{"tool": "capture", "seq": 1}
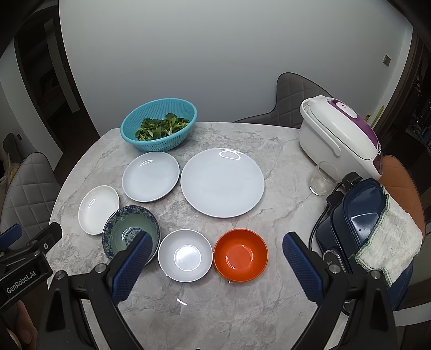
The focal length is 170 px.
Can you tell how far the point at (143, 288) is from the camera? about 28.8 centimeters
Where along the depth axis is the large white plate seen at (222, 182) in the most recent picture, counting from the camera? about 46.2 centimeters
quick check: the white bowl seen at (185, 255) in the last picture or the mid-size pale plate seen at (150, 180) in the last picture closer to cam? the white bowl
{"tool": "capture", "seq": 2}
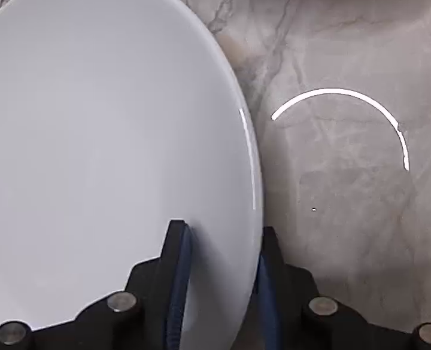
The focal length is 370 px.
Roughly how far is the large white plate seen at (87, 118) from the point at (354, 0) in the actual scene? about 12.5 centimeters
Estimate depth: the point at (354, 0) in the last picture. about 12.6 centimeters
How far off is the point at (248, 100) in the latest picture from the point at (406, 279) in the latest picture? about 9.0 centimeters
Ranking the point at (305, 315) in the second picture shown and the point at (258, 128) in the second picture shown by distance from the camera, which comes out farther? the point at (258, 128) in the second picture shown
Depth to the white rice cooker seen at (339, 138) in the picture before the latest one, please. about 34.5 centimeters
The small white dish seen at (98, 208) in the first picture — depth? about 40.2 centimeters
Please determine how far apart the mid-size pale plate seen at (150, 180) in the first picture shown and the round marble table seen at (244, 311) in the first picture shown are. about 42.0 centimeters
